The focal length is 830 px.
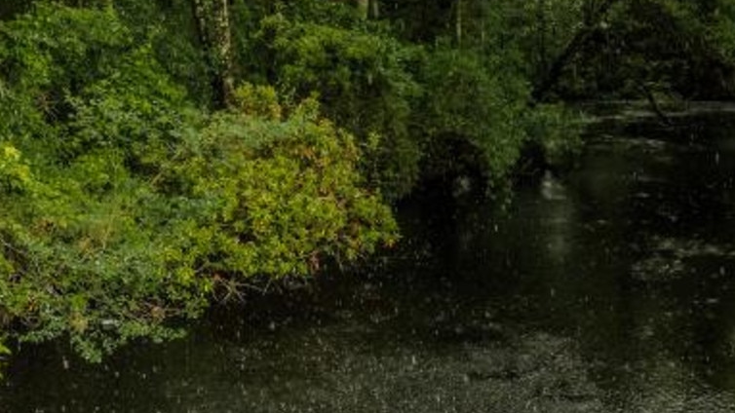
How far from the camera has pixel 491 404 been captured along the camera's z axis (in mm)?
14303

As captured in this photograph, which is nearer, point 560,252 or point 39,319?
point 39,319

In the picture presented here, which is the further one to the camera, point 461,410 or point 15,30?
point 15,30

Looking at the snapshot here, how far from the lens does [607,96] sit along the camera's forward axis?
5625cm

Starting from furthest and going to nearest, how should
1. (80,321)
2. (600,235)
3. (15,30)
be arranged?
(600,235), (15,30), (80,321)

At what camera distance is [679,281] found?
20.3 metres

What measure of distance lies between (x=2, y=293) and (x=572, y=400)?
9.27m

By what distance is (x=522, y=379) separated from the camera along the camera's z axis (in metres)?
15.3

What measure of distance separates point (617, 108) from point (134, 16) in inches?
1454

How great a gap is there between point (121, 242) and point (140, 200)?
202 centimetres

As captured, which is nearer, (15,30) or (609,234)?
(15,30)

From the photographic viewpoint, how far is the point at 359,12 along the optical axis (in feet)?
81.8

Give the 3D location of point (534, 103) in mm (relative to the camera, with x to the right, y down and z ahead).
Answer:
(6543, -4015, 32165)

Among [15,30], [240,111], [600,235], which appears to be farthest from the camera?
[600,235]

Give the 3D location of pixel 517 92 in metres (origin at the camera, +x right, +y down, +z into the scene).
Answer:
(5.32, -4.06, 29.29)

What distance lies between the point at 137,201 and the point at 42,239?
334cm

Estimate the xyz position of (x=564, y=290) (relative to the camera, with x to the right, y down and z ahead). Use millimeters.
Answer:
(4857, 2073, 20064)

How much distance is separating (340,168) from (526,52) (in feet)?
62.2

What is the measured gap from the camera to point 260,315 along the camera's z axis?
18.8m

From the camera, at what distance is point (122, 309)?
1642 centimetres

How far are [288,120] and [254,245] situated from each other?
130 inches

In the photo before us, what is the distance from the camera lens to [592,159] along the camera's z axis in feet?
120

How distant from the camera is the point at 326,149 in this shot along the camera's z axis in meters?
20.3
